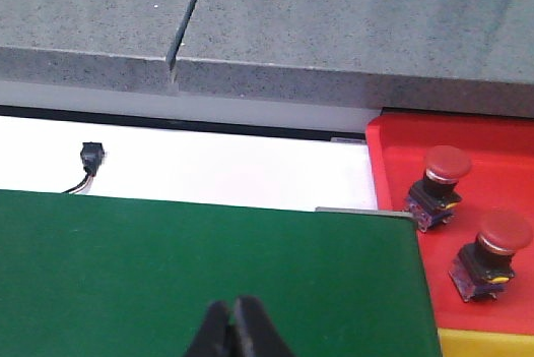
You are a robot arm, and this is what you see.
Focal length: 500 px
The black plug seen at 92,153 has a depth from the camera of 52.1 cm.
In the left-right direction, the black plug seen at 92,153 is displaced from the claw by 14.7 cm left.
